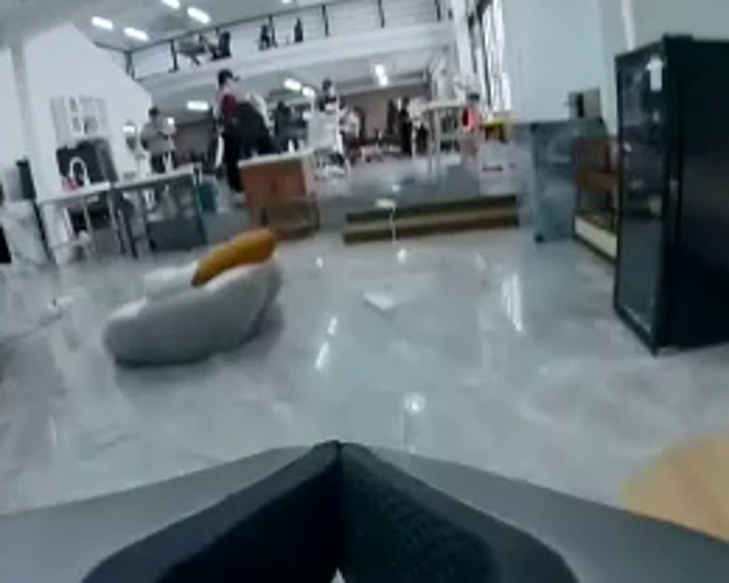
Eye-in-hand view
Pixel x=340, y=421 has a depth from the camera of 133 centimeters.
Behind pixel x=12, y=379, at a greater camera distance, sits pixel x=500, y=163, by 181 centimeters.
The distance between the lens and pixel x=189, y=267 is 168 centimeters.
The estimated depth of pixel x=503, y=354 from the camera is 158 centimeters.
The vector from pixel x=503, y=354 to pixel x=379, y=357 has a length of 47 centimeters.
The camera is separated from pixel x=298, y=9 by 562 centimeters.
